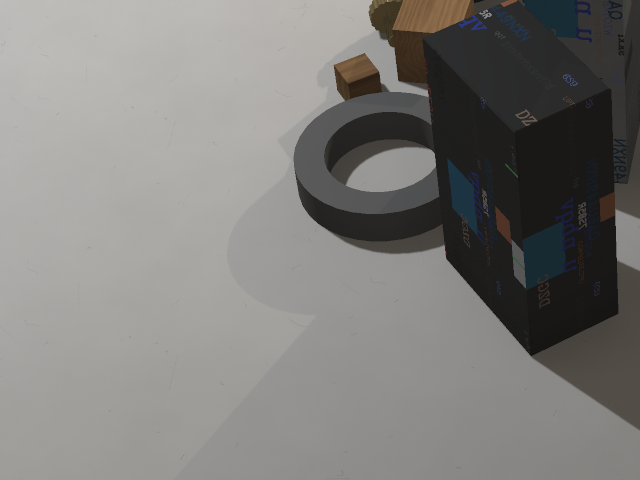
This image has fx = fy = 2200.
Which is the more distant of the spot at pixel column 83, row 91 and the box at column 524, row 173? Answer: Between the spot at pixel column 83, row 91 and the box at column 524, row 173, the greater distance from the camera belongs to the spot at pixel column 83, row 91.
Which is the more distant of the spot at pixel column 609, row 179 and the block at column 357, row 77? Answer: Between the spot at pixel column 609, row 179 and the block at column 357, row 77, the greater distance from the camera belongs to the block at column 357, row 77.
Estimate how far from the lens the spot at pixel column 623, row 78 is. I need it in centimeters. Answer: In camera coordinates, the spot at pixel column 623, row 78 has a depth of 133 centimeters.
How far from the camera would you say the spot at pixel column 570, row 283 is (centimeters)? Answer: The camera depth at the spot at pixel column 570, row 283 is 127 centimeters.
